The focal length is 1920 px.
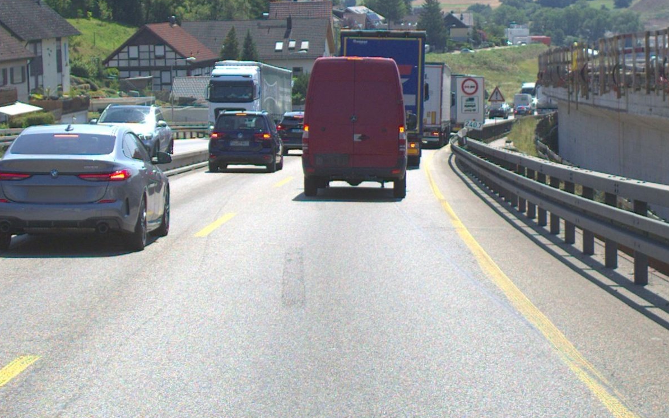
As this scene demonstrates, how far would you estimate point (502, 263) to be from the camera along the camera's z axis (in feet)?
66.9

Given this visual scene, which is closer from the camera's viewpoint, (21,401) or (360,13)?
(21,401)

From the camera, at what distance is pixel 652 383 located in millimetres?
11432

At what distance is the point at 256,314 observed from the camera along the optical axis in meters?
15.0

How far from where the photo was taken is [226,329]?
46.3 ft

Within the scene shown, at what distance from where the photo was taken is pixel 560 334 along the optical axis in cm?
1384

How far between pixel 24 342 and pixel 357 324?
8.72ft

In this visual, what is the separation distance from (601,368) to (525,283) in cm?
621

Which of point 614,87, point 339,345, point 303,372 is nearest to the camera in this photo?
point 303,372

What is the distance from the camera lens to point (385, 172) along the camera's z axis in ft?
115

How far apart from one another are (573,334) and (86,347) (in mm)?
3538

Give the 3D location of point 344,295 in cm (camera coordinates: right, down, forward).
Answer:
(9, 74, 1668)

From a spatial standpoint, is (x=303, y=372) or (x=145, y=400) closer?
(x=145, y=400)

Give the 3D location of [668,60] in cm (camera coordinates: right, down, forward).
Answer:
(897, -396, 5168)

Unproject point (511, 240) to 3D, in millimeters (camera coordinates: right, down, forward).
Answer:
(2272, 397, 24636)

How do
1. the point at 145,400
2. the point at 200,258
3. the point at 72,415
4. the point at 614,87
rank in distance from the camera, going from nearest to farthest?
1. the point at 72,415
2. the point at 145,400
3. the point at 200,258
4. the point at 614,87

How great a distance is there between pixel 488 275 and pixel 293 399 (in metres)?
8.83

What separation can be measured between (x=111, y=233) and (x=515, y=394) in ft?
33.7

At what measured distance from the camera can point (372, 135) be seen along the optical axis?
35.2 meters

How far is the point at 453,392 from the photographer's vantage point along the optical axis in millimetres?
10857

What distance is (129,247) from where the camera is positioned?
870 inches

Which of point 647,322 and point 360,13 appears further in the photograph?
point 360,13

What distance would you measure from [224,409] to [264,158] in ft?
132
